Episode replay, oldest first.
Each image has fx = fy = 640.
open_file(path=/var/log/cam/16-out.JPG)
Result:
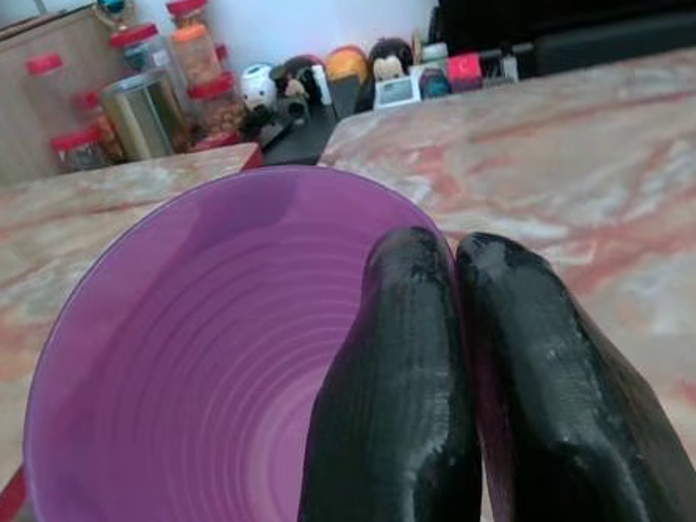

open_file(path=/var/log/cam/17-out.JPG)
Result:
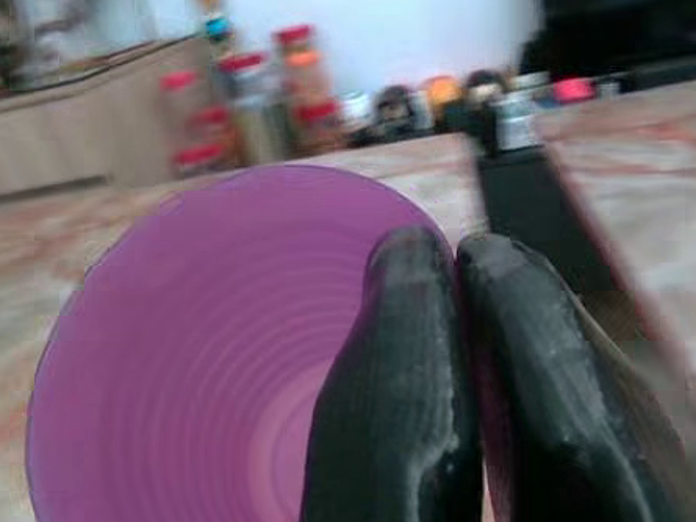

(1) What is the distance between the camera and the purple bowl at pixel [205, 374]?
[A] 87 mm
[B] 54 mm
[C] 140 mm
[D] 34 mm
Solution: C
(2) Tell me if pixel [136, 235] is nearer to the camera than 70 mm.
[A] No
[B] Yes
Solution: A
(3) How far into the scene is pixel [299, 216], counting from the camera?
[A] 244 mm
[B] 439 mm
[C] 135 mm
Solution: C
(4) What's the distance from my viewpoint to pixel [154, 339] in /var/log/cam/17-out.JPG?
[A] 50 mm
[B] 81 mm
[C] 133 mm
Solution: C
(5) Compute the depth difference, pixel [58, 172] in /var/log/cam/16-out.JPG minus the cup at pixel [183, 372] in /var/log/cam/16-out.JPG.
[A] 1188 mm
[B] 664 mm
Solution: A
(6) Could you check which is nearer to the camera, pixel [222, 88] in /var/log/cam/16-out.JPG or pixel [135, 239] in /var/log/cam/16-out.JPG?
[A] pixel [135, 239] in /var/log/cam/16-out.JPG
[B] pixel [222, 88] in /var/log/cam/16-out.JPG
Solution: A
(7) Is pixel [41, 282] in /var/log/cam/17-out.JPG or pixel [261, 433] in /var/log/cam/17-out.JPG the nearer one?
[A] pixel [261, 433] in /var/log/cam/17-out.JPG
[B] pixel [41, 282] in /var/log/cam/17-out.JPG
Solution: A
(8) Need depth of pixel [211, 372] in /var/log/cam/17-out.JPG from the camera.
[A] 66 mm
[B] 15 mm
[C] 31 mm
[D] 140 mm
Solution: D
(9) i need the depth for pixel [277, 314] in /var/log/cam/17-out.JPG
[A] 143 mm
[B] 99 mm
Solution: A
